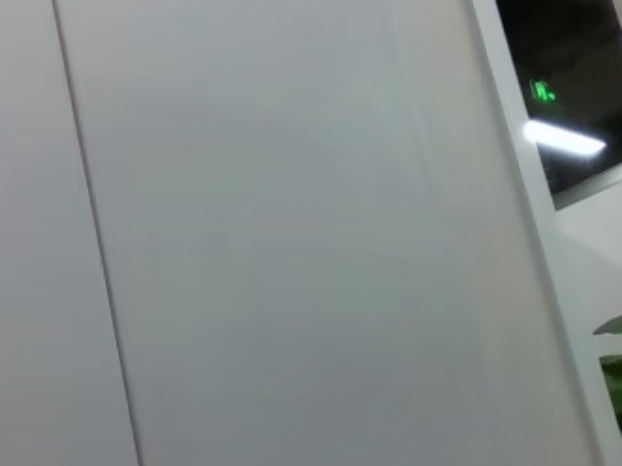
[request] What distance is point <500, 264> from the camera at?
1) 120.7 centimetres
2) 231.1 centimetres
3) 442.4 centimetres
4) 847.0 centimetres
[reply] 1
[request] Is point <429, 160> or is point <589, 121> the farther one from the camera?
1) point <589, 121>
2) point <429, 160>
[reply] 1
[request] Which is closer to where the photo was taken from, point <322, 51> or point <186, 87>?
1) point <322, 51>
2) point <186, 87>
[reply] 2
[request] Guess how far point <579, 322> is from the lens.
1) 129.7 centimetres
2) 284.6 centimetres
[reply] 1
